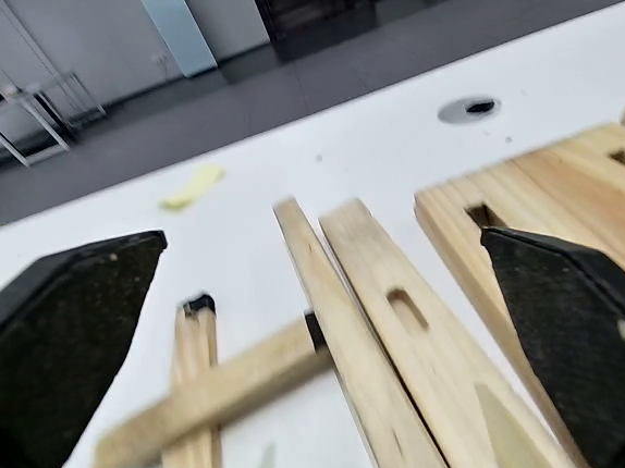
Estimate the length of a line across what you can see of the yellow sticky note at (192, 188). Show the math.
True span ≈ 9.1 cm
Edge pixels: (167, 209), (219, 166)
Apparent span = √((219 − 167)² + (209 − 166)²) = 67 px
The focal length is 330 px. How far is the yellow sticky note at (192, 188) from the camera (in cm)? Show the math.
Distance from the camera = focal length × true span / apparent span = 330 × 9.1 / 67 = 44.8 cm
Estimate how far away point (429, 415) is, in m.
0.134
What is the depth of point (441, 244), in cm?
21.8
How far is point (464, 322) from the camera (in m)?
0.187
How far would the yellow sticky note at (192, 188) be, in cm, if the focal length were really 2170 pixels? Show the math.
Distance from the camera = focal length × true span / apparent span = 2170 × 9.1 / 67 = 294.7 cm
